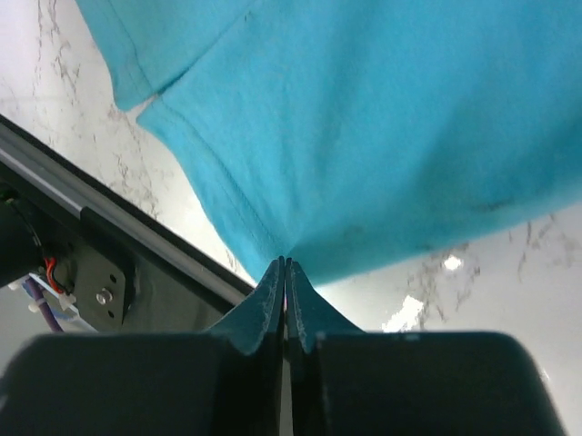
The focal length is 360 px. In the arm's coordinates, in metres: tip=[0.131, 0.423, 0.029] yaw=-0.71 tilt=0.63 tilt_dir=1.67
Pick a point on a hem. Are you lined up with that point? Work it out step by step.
Hem: at (284, 247)
Spot straight below the gripper: (297, 255)
Offset right in the image ≈ -0.006 m
Offset up in the image ≈ 0.003 m
Image right, in the arm's axes = (cos(yaw), sin(yaw)) = (cos(-0.71), sin(-0.71)) = (0.758, -0.652)
Image up, in the arm's axes = (-sin(yaw), cos(yaw)) = (0.652, 0.758)
Move = offset right × image right + offset up × image up = -0.006 × (0.758, -0.652) + 0.003 × (0.652, 0.758) = (-0.003, 0.006) m
Target = tip + move = (0.131, 0.423) + (-0.003, 0.006) = (0.128, 0.429) m
Distance to move = √((-0.003)² + 0.006²) = 0.007 m
Lined up (within 0.02 m)? 0.007 < 0.02, so yes
